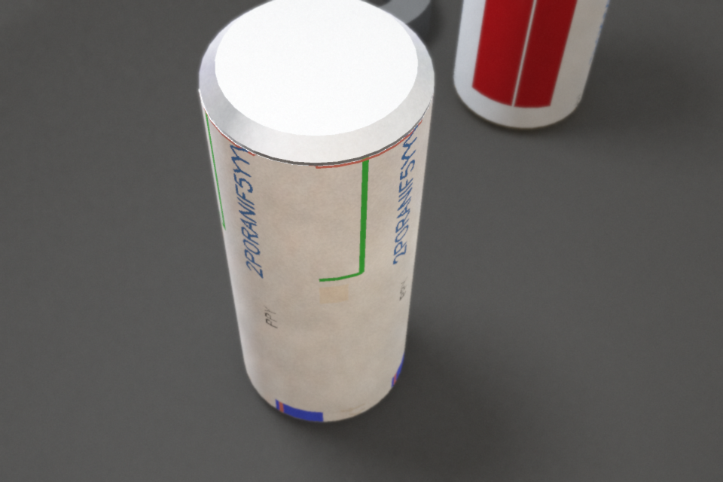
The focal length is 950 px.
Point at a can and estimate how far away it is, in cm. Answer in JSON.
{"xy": [319, 195], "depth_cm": 20.7}
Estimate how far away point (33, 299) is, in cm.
33.0
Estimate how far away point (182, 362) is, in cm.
31.7
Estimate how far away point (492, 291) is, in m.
0.336
